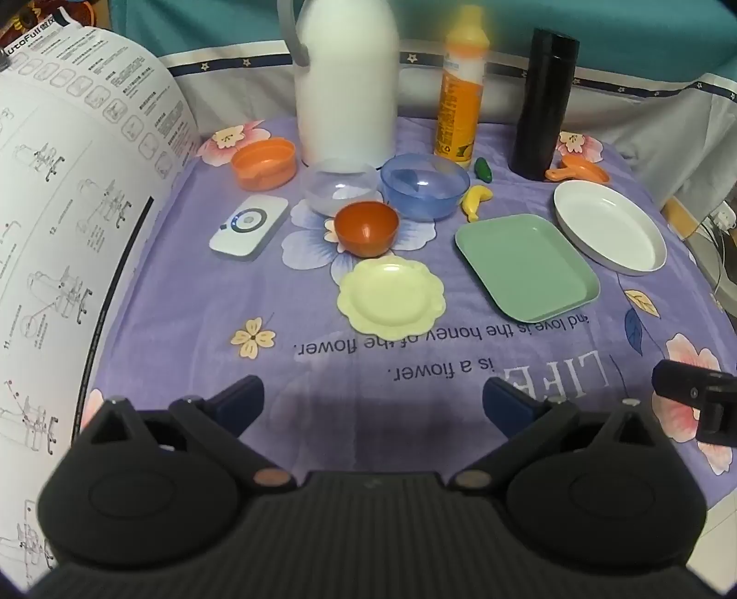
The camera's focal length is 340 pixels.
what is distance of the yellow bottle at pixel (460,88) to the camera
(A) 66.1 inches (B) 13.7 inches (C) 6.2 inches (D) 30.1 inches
(B) 13.7 inches
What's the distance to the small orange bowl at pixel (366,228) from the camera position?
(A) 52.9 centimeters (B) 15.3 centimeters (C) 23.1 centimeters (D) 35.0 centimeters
(D) 35.0 centimeters
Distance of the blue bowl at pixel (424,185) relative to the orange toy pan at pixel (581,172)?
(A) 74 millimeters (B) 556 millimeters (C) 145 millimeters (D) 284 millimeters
(D) 284 millimeters
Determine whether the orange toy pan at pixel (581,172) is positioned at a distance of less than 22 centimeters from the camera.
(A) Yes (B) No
(B) No
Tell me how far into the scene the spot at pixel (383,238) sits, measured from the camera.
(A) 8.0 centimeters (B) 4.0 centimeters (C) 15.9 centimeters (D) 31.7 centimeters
(D) 31.7 centimeters
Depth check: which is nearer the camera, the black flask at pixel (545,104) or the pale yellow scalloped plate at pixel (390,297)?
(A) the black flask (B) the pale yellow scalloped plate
(B) the pale yellow scalloped plate
